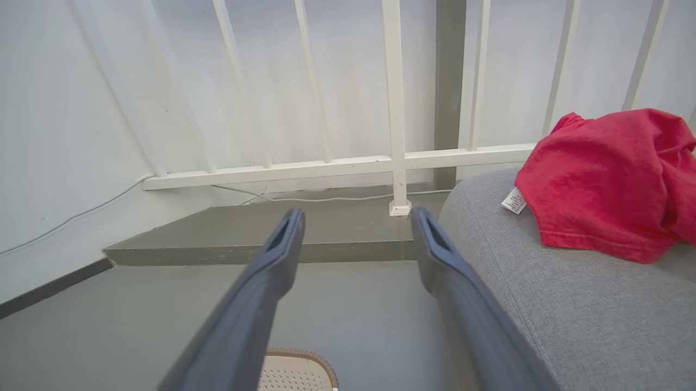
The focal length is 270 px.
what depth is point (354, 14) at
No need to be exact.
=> 80 cm.
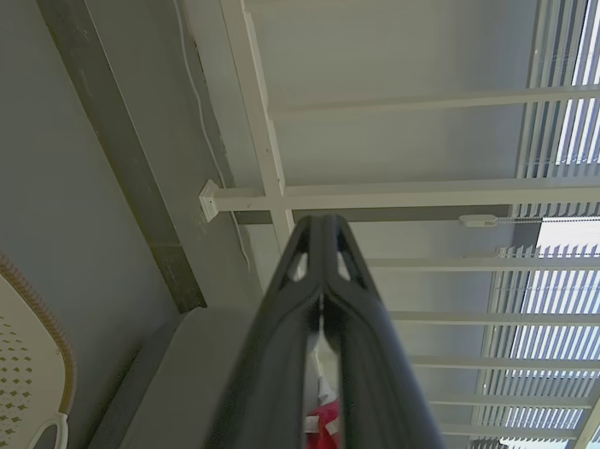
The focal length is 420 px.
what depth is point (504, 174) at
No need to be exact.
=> 103 cm.
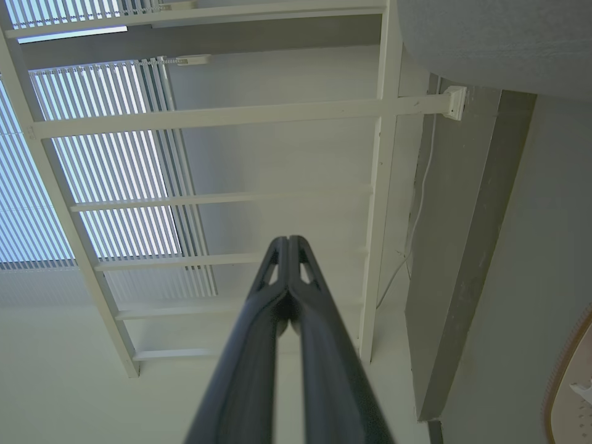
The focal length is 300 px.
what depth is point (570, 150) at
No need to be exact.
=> 52 cm.
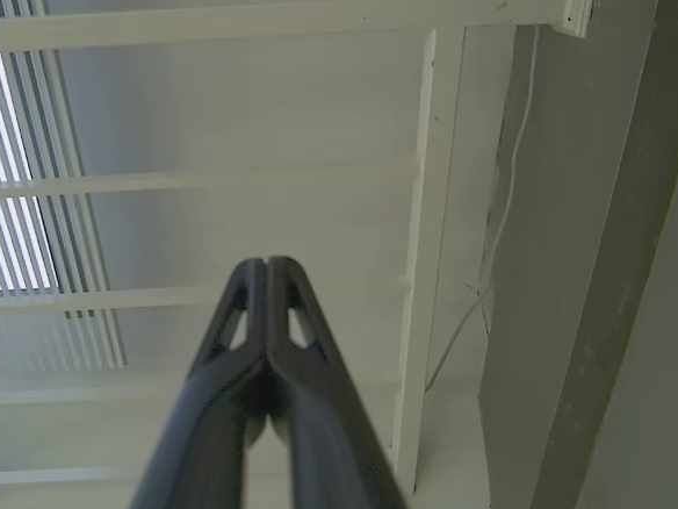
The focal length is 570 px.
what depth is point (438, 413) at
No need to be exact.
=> 119 cm.
